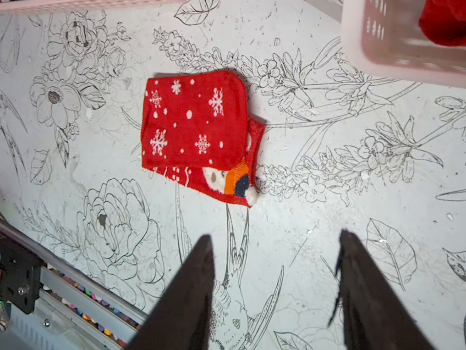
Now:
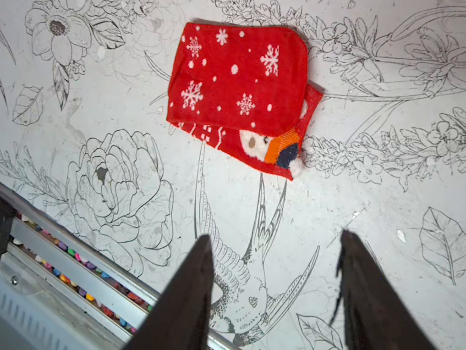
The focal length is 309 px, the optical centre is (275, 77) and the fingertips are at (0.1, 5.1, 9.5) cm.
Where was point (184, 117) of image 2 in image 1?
[155, 162]
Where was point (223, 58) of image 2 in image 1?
[179, 106]
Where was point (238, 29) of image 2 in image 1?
[189, 78]
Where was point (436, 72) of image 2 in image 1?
[356, 92]
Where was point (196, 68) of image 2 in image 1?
[160, 117]
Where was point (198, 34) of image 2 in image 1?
[157, 87]
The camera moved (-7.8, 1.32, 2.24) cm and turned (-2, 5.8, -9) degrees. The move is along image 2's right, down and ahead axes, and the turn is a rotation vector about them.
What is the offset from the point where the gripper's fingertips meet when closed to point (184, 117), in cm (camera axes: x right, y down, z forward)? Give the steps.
In image 1: (155, 162)
Lens distortion: small
With the camera's turn undone = (155, 162) rotated by (2, -5.8, 9) degrees = (107, 131)
Parallax in x = 107 − 184 = -77 px
Pixels from centre = 107 − 275 = -168 px
Depth = (focal length × move right − pixels from centre × move ahead) / parallax = (309 × (-7.8) − (-168) × 2.24) / (-77) = (-2410.2 − (-376.32)) / (-77) = -2033.88 / (-77) = 26.4 cm
Right of the camera ≈ -7.8 cm
Down from the camera ≈ 3.2 cm
Offset = (right, down, depth) − fingertips = (-7.8, 3.2, 26.4) − (0.1, 5.1, 9.5) = (-7.9, -1.9, 16.9) cm
Would the fingertips close on that exact spot? no
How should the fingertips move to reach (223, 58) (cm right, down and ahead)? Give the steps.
In image 1: (179, 106)
Lens distortion: small
With the camera's turn undone = (179, 106) rotated by (2, -5.8, 9) degrees = (141, 78)
Parallax in x = 141 − 223 = -82 px
Pixels from centre = 141 − 275 = -134 px
Depth = (focal length × move right − pixels from centre × move ahead) / parallax = (309 × (-7.8) − (-134) × 2.24) / (-82) = (-2410.2 − (-300.16)) / (-82) = -2110.04 / (-82) = 25.7 cm
Right of the camera ≈ -4.4 cm
Down from the camera ≈ -1.4 cm
Offset = (right, down, depth) − fingertips = (-4.4, -1.4, 25.7) − (0.1, 5.1, 9.5) = (-4.5, -6.5, 16.2) cm
Would the fingertips close on that exact spot? no
